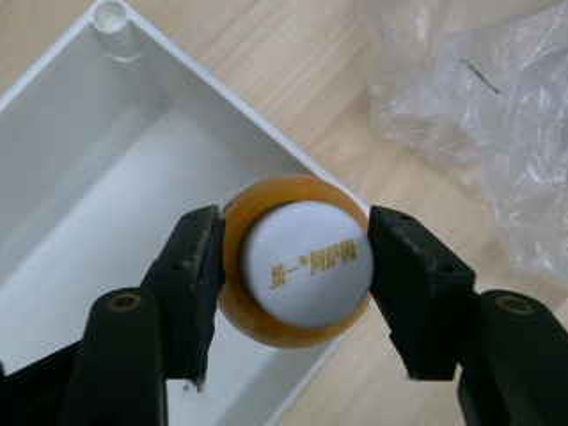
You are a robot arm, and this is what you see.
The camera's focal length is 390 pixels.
- pixel (272, 194) camera distance: 103 millimetres.
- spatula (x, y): Spatula not visible.
- pixel (412, 96) or the orange drink bottle in front: The orange drink bottle.
- white tray position in the image: (64, 203)
